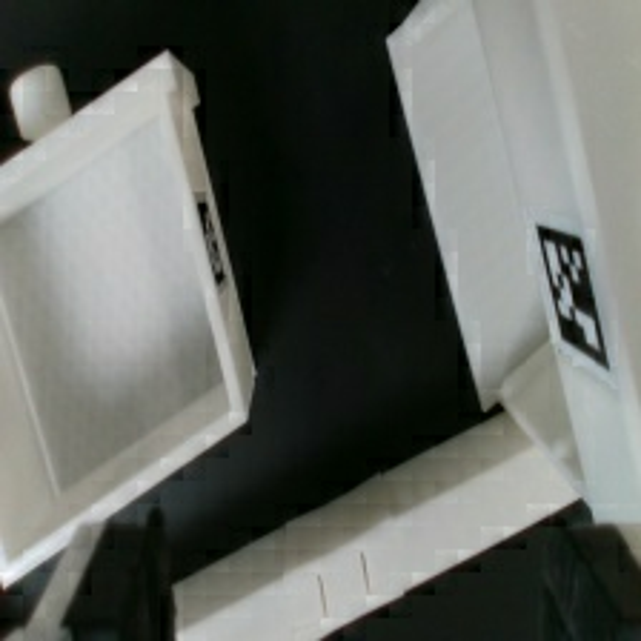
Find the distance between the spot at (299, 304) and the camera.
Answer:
21.8 centimeters
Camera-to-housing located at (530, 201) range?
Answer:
12.0 centimeters
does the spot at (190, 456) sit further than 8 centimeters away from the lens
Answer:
yep
